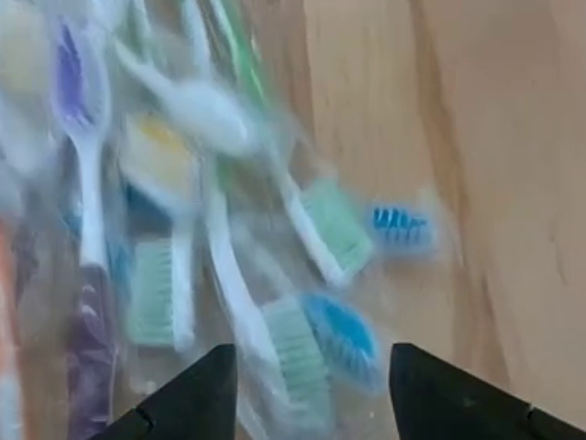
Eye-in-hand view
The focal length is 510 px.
Query: what sideways move puts the gripper in line with the toothbrush @ (81, 89)? (in millimetres)
Result: left 59
Query: Would the hand remain short of the toothbrush @ (81, 89) following a 95 mm forward move along its axis? Return a boolean.
Result: false
Query: Measure how far the toothbrush @ (81, 89) sits above or below the gripper's centerline in the wrist view. (in millimetres)
Result: up 54
